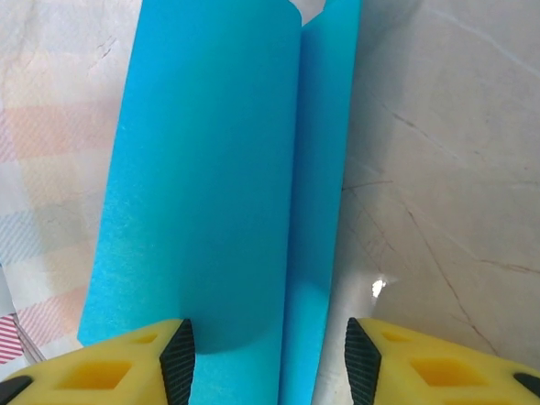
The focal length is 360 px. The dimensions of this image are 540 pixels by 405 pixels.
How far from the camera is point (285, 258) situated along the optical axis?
0.286 ft

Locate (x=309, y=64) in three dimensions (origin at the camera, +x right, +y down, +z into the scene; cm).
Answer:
(0.9, -3.0, 7.9)

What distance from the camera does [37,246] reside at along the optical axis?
0.347m

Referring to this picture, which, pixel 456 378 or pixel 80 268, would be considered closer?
pixel 456 378

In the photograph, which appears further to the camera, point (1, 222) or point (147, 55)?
point (1, 222)

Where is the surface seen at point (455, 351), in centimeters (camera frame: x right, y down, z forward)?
(3.7, 2.9, 7.1)

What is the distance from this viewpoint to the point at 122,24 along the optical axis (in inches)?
5.55

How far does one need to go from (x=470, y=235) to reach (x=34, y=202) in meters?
0.343

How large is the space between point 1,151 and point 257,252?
0.380m

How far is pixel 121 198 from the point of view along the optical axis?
3.22 inches

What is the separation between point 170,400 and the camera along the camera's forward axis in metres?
0.075

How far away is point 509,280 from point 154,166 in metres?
0.076

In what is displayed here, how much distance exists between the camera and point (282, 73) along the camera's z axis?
0.247 ft

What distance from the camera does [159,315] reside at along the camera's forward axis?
88 mm

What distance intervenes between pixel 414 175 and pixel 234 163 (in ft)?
0.128

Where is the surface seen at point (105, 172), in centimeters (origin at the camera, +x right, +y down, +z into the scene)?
(-8.7, -1.6, 18.9)

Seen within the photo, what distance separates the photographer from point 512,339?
0.073m

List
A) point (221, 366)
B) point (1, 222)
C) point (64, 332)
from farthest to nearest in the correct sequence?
point (1, 222) → point (64, 332) → point (221, 366)

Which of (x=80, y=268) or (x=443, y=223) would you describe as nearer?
(x=443, y=223)

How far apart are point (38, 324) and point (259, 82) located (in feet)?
1.727

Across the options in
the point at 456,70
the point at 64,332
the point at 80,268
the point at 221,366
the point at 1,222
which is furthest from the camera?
the point at 1,222

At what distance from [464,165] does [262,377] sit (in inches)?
2.85

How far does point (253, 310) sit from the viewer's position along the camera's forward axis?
3.51 inches
